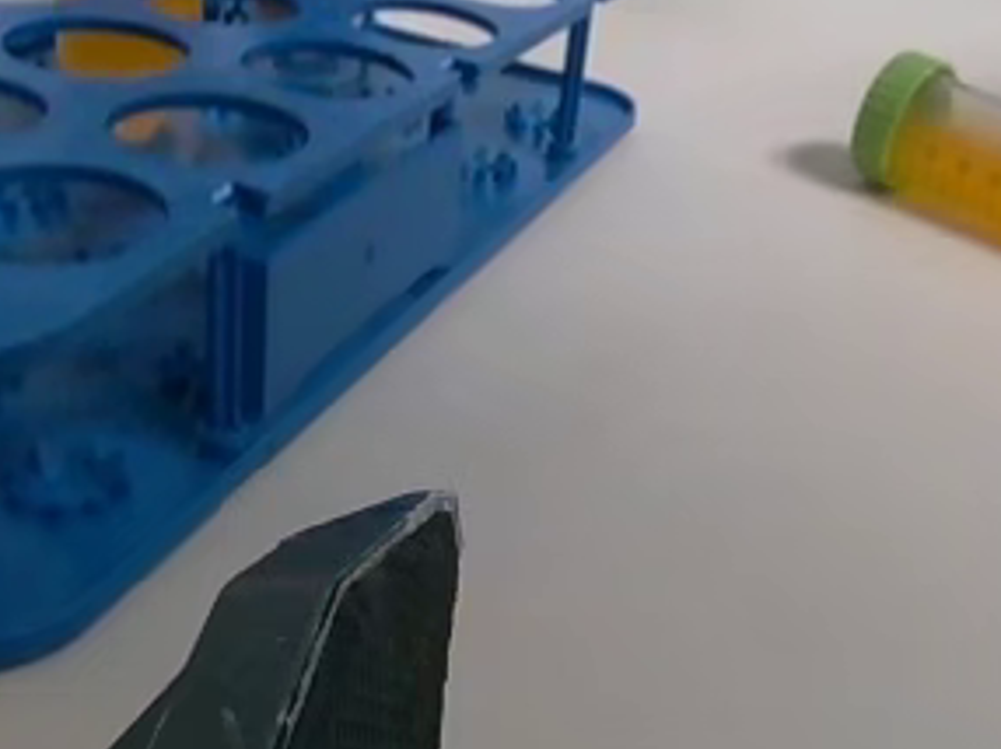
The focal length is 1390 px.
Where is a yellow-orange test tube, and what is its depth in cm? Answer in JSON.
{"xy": [967, 159], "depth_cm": 33.3}
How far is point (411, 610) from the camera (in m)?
0.093
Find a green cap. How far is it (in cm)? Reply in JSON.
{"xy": [897, 89], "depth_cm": 33.8}
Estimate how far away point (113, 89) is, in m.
0.204
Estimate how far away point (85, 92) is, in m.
0.201
